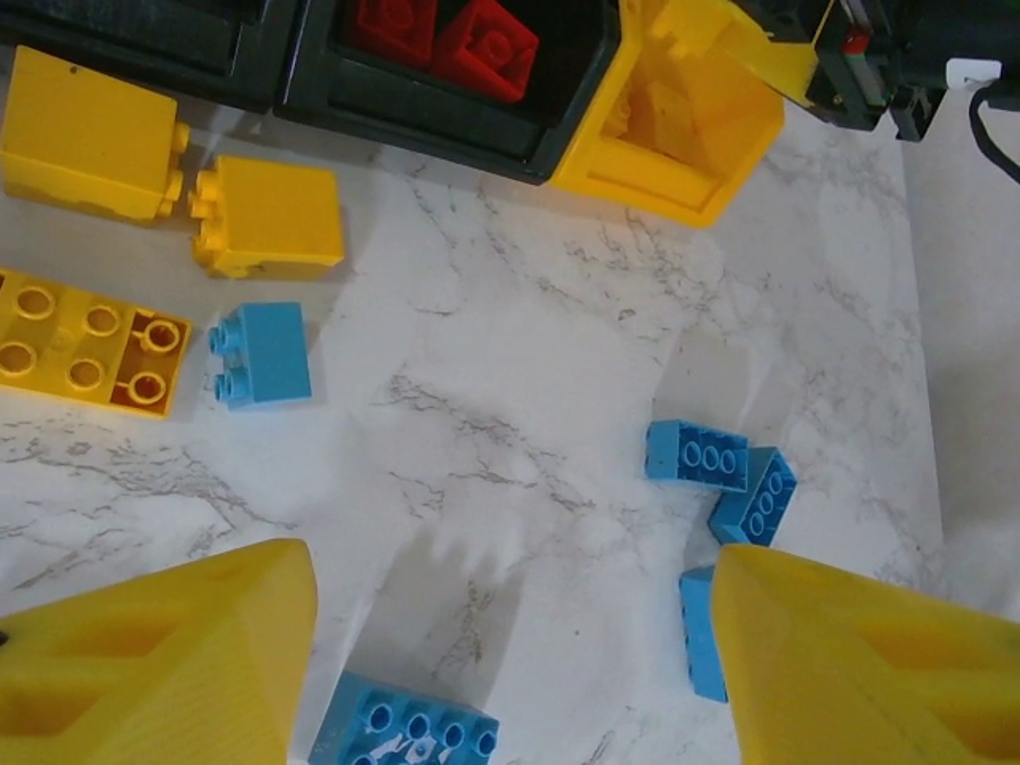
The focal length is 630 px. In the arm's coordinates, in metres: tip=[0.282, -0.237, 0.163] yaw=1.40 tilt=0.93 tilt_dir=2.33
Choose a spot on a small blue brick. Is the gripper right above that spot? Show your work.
Small blue brick: at (376, 724)
Going straight down, the gripper lands at: (238, 524)
Error right in the picture ~ 0.045 m
Error up in the picture ~ -0.067 m
Picture right, in the arm's axes = (cos(yaw), sin(yaw)) = (cos(1.40), sin(1.40)) = (0.170, 0.985)
Picture up, in the arm's axes = (-sin(yaw), cos(yaw)) = (-0.985, 0.170)
Move = error right * picture right + error up * picture up = 0.045 * (0.170, 0.985) + (-0.067) * (-0.985, 0.170) = (0.074, 0.033) m
New position = tip + move = (0.282, -0.237) + (0.074, 0.033) = (0.356, -0.204) m
Length of the move = sqrt(0.074**2 + 0.033**2) = 0.081 m
Lined up (within 0.02 m)? 0.081 >= 0.02, so no
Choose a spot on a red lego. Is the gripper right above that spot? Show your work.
Red lego: at (486, 48)
Going straight down, the gripper lands at: (238, 524)
Error right in the picture ~ 0.066 m
Error up in the picture ~ 0.187 m
Picture right, in the arm's axes = (cos(yaw), sin(yaw)) = (cos(1.40), sin(1.40)) = (0.170, 0.985)
Picture up, in the arm's axes = (-sin(yaw), cos(yaw)) = (-0.985, 0.170)
Move = error right * picture right + error up * picture up = 0.066 * (0.170, 0.985) + 0.187 * (-0.985, 0.170) = (-0.173, 0.097) m
New position = tip + move = (0.282, -0.237) + (-0.173, 0.097) = (0.109, -0.140) m
Length of the move = sqrt((-0.173)**2 + 0.097**2) = 0.198 m
Lined up (within 0.02 m)? 0.198 >= 0.02, so no
